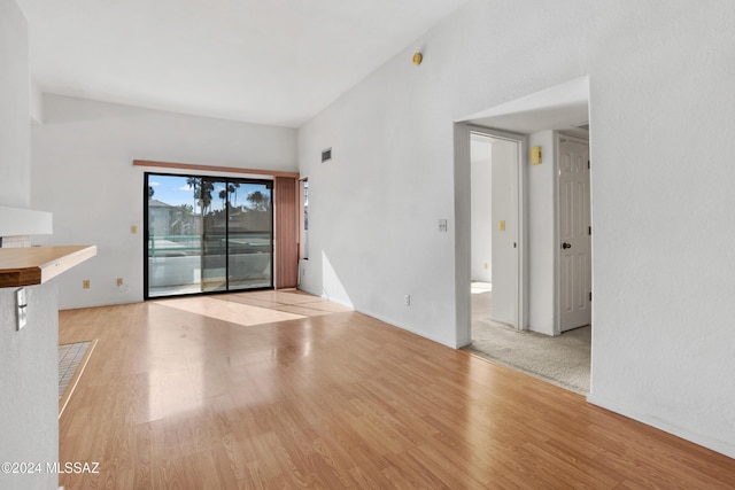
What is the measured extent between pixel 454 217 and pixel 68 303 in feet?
18.4

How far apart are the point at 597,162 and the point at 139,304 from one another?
616 centimetres

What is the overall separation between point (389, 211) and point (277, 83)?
2.40 m

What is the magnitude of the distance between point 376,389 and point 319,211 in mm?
4014

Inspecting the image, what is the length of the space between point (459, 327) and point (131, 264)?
515 cm

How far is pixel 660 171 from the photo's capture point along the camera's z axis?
2.06m

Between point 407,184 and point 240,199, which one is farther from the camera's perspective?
point 240,199

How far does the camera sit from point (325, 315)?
4.89 meters

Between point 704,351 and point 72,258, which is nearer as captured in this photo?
point 72,258

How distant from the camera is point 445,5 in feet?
10.7

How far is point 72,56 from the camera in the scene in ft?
13.6

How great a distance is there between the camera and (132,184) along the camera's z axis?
575 cm

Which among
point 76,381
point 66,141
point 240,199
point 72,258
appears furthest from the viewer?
point 240,199

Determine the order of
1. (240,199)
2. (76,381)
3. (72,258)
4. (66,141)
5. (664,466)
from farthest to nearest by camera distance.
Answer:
1. (240,199)
2. (66,141)
3. (76,381)
4. (664,466)
5. (72,258)

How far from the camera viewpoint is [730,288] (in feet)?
5.97

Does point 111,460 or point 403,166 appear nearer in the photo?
point 111,460

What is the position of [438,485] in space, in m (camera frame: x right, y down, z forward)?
(0.31, 1.07, 1.62)

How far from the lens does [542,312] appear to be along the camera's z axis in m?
3.89

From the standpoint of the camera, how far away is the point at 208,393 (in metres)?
2.57

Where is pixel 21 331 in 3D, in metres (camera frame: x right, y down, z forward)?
(-1.05, 0.26, 1.11)

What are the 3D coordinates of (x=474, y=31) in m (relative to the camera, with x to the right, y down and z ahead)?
(0.93, -1.85, 3.15)

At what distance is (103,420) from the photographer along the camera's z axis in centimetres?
218

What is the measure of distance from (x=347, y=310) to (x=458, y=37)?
3.55 meters
